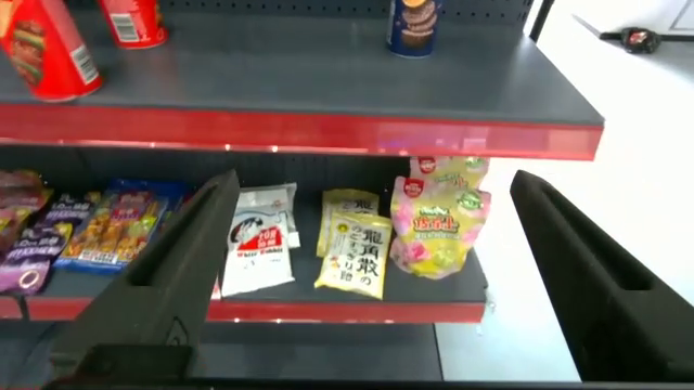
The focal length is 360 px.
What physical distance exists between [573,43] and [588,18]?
0.394 meters

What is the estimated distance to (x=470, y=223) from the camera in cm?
63.3

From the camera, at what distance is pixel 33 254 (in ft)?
2.315

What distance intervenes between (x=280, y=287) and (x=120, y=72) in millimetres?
441

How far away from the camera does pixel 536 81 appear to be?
44.2 centimetres

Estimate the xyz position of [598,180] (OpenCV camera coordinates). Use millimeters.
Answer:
(1221, -89, 1752)

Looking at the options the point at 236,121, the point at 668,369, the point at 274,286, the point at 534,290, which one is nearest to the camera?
the point at 668,369

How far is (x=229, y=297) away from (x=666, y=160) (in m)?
2.268

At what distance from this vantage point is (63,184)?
85.1 cm

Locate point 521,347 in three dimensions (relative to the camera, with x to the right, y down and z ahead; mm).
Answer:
(563, 487, 1171)

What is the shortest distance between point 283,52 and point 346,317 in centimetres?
48.3

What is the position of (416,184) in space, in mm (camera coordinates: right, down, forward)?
(123, -24, 641)

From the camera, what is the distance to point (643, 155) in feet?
6.217

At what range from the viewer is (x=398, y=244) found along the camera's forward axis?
704 millimetres

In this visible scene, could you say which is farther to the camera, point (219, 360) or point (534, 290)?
point (534, 290)

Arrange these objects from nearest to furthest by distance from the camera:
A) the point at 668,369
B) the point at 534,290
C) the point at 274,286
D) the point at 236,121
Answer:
the point at 668,369, the point at 236,121, the point at 274,286, the point at 534,290

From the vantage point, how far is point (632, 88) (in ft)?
7.671

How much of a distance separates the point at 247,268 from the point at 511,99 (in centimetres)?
53.4

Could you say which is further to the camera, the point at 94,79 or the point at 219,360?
the point at 219,360

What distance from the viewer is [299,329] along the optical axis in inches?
40.72

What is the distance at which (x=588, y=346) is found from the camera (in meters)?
0.087

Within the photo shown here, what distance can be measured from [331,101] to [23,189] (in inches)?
34.15

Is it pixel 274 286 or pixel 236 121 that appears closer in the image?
pixel 236 121
